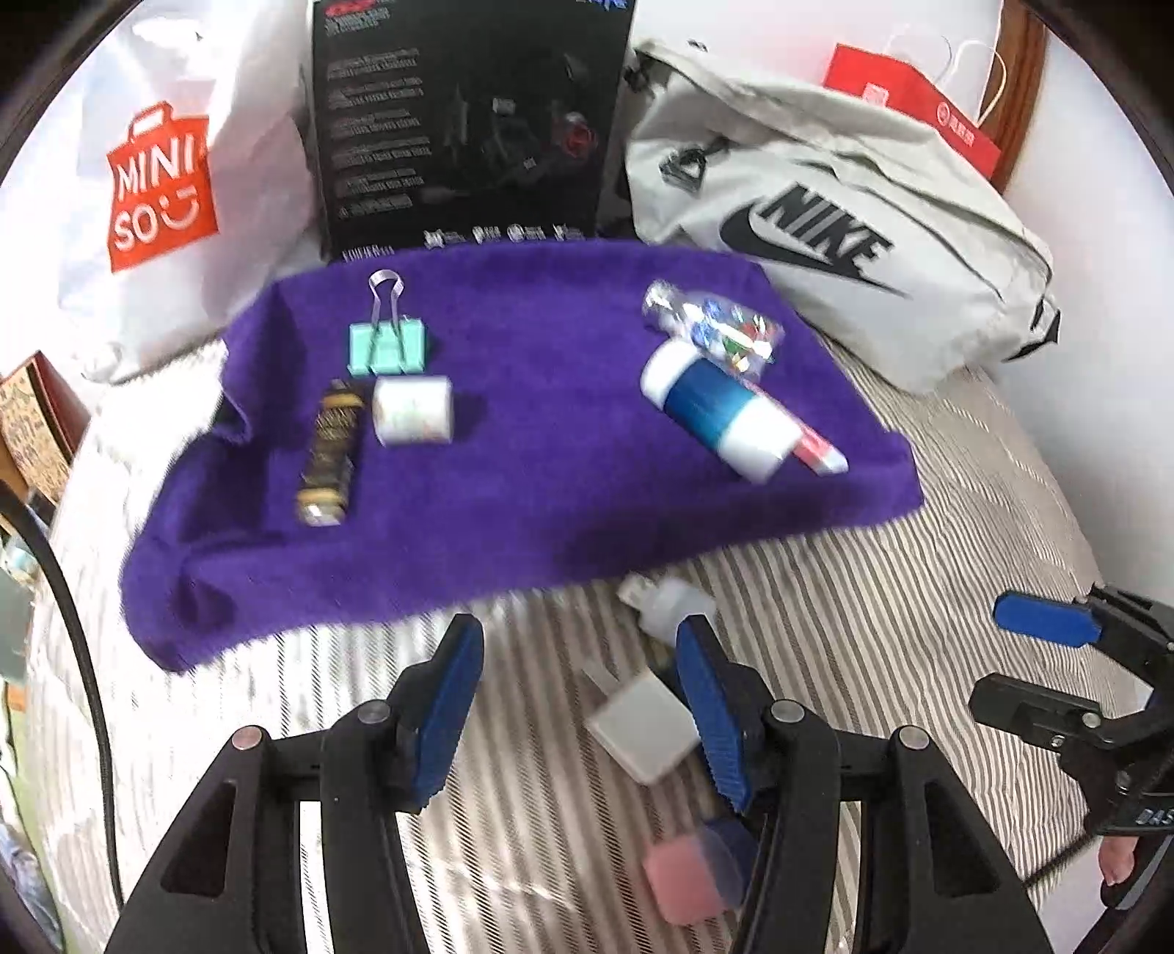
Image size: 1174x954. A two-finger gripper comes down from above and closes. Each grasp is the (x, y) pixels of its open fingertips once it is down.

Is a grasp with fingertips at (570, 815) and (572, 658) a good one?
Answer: No

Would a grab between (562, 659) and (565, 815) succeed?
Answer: No

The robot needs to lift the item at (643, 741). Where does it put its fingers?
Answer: [[593, 686], [679, 771]]

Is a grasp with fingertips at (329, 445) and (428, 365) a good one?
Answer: No

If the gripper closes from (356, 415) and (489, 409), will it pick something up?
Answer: Yes

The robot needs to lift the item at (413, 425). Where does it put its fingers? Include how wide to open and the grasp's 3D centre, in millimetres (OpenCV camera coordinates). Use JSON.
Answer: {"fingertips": [[342, 437], [497, 417]], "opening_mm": 73, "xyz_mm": [-73, -37, 191]}

